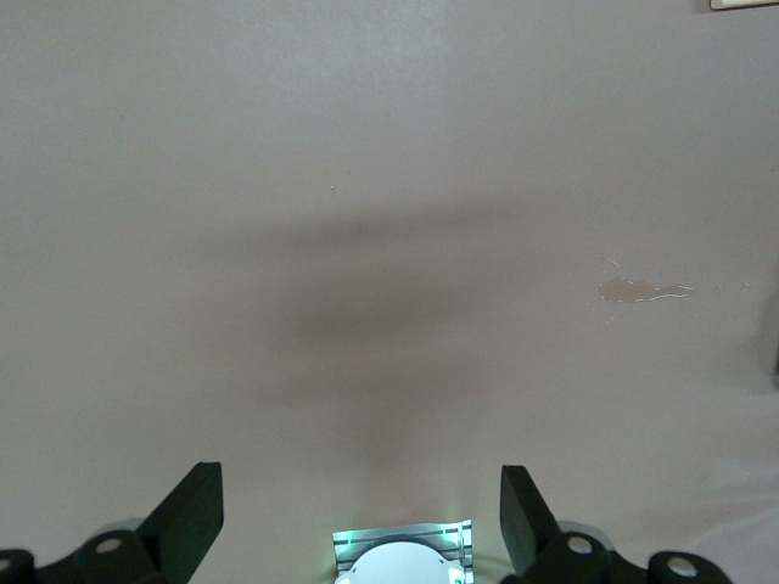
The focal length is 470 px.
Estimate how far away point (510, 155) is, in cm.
48.0
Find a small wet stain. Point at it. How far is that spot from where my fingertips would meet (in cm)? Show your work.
Where the fingertips would meet: pixel (363, 475), depth ≈ 16.4 cm
Small wet stain: pixel (621, 288), depth ≈ 53.9 cm
Ahead = object depth - fingertip depth = 53.9 - 16.4 = 37.5 cm
Right of the fingertips ≈ 27.2 cm
Down from the fingertips ≈ -7.2 cm
Distance = sqrt(ahead^2 + right^2 + down^2) = sqrt(37.5^2 + 27.2^2 + (-7.2)^2) = 46.9 cm
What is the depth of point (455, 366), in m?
0.564
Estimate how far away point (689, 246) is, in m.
0.525
